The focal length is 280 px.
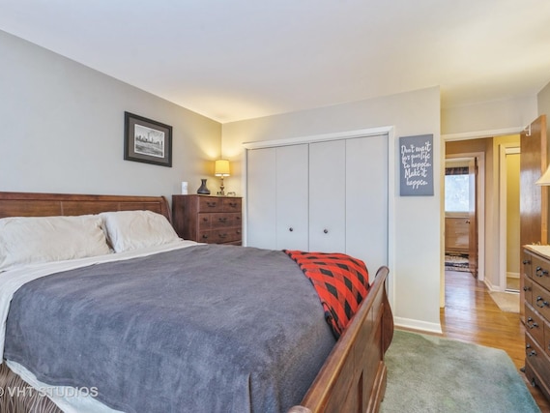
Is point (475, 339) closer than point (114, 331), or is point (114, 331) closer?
point (114, 331)

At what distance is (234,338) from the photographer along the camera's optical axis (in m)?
0.81

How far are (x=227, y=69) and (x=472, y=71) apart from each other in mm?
2160

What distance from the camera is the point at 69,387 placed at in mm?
1080

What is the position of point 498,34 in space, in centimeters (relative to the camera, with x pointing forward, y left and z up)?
(201, -155, 120)

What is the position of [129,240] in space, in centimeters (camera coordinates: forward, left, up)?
(227, 117, -27)

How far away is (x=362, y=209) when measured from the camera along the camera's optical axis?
324 cm

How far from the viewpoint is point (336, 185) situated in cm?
338

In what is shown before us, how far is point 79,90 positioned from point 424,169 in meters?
3.30

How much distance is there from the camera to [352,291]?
1511 mm

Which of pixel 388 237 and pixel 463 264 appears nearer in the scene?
pixel 388 237

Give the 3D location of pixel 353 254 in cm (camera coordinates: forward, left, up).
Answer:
(328, -89, -55)

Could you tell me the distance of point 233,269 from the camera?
1.66 m

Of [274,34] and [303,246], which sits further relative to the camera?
[303,246]

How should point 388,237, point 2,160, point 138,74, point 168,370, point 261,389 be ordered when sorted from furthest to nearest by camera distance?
point 388,237 → point 138,74 → point 2,160 → point 168,370 → point 261,389

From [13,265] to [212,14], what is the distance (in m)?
1.91

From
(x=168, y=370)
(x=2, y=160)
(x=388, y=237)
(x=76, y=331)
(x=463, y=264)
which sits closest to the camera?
(x=168, y=370)

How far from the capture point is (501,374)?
207 centimetres

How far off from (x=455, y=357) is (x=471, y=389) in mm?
433

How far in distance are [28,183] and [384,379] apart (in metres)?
2.85

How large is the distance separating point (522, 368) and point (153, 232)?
3.09m

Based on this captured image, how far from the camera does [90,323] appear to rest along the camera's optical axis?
1.04 m

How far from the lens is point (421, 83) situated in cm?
282
